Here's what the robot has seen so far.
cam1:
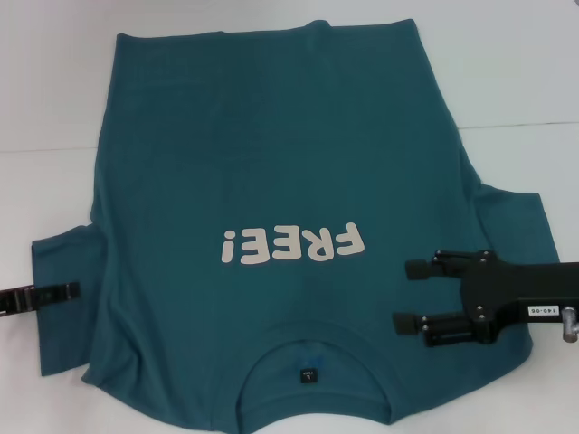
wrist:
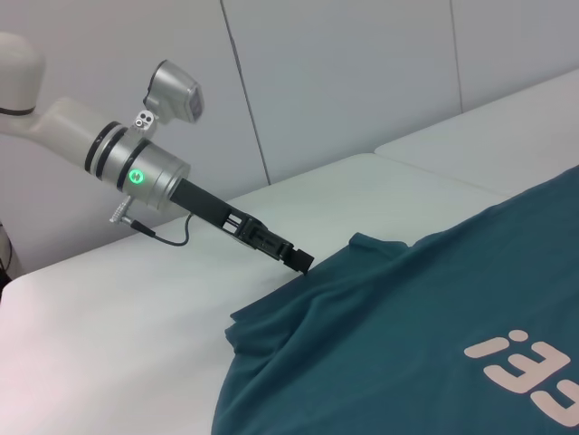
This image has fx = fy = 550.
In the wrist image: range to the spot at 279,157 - 923mm
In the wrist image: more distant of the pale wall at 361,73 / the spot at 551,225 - the pale wall at 361,73
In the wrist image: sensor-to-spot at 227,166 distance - 897mm
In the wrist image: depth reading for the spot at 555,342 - 405mm
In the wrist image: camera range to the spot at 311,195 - 823mm
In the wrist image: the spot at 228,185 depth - 908mm
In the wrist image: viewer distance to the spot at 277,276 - 616mm
